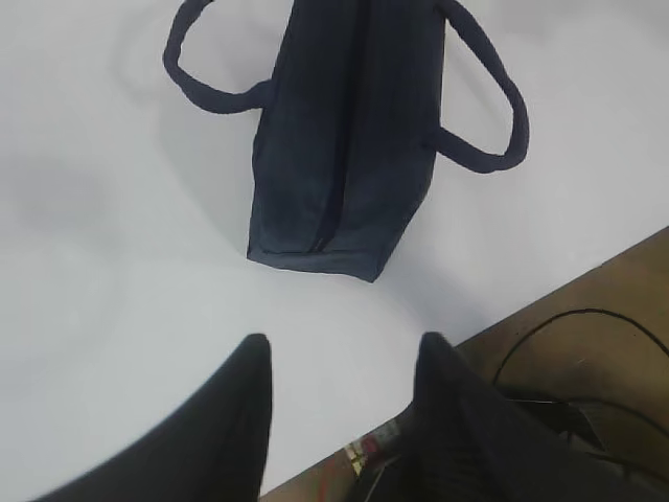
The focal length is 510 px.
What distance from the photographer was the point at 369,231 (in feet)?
1.24

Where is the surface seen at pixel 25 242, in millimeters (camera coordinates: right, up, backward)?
(-293, -8, -493)

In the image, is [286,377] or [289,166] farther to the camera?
[286,377]

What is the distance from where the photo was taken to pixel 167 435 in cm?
7.7

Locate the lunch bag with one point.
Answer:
[345,135]

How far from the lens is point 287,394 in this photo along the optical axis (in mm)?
468

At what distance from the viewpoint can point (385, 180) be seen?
0.34 m

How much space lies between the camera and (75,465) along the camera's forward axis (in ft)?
1.45

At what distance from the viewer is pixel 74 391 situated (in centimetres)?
45.8

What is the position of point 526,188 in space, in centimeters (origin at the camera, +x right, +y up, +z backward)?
(20.1, 4.8, -54.2)

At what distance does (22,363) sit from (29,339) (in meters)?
0.02

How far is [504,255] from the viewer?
20.43 inches

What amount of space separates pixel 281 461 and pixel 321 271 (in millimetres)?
169

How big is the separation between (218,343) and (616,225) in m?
0.42

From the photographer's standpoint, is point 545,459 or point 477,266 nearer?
point 545,459

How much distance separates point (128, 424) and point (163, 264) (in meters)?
0.14

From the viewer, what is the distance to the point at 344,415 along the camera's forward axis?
1.527 ft

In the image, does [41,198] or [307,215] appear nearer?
[307,215]
